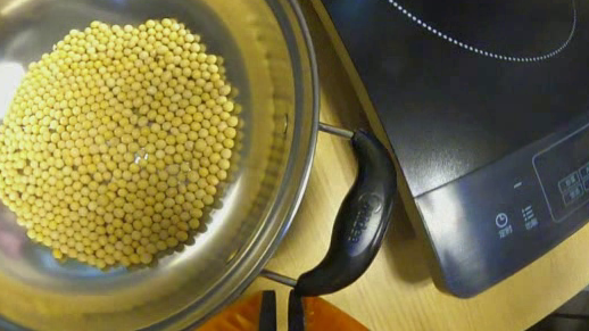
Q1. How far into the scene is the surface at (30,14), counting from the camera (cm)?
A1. roughly 18.7 cm

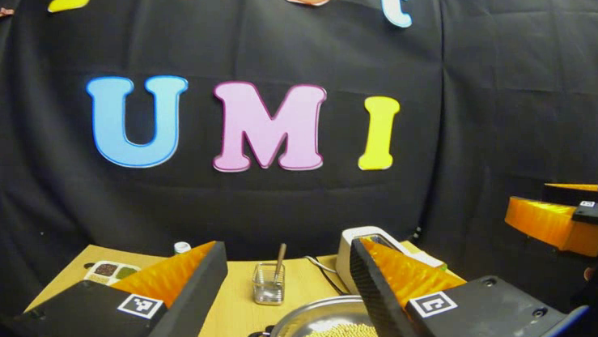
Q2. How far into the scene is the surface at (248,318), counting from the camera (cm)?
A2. roughly 51.4 cm

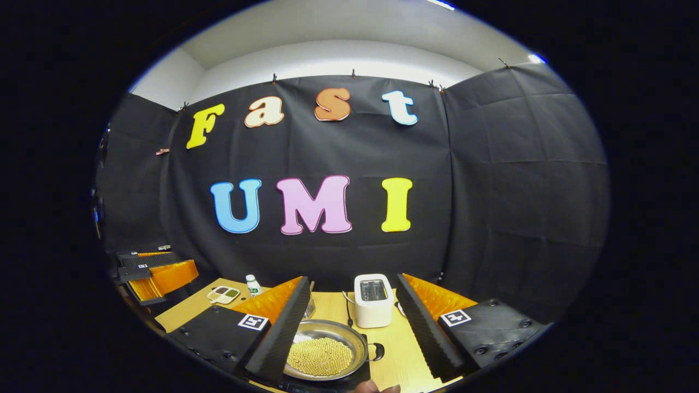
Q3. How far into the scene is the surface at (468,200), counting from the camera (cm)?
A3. roughly 81.8 cm

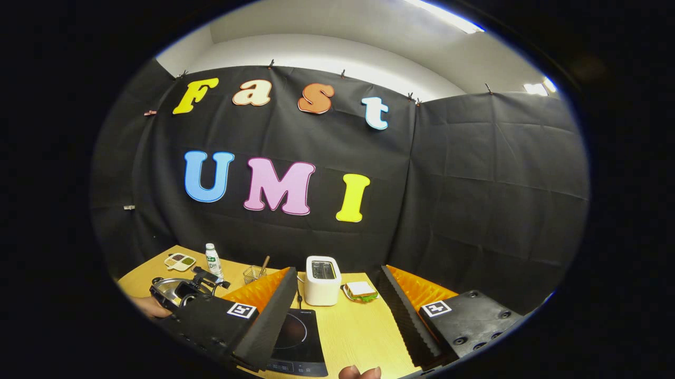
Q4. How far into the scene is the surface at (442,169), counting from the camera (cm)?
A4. roughly 89.7 cm

